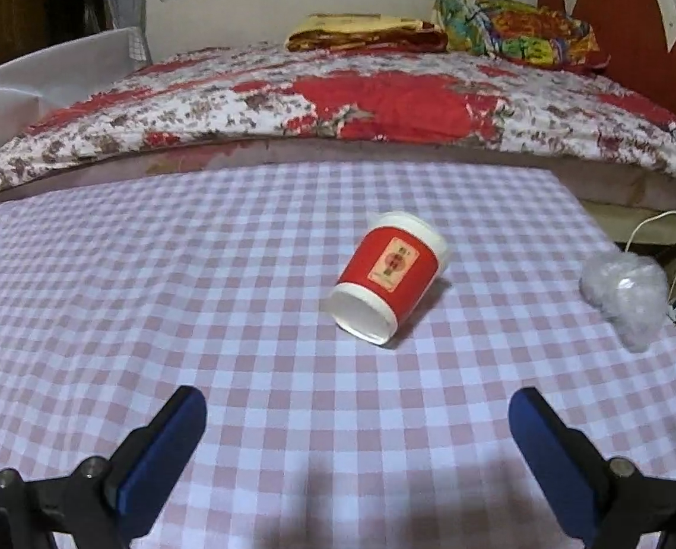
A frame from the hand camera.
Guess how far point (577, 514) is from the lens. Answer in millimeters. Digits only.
55
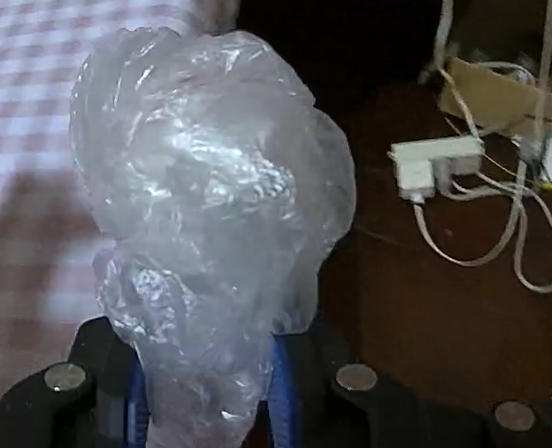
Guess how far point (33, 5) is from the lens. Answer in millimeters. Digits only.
361
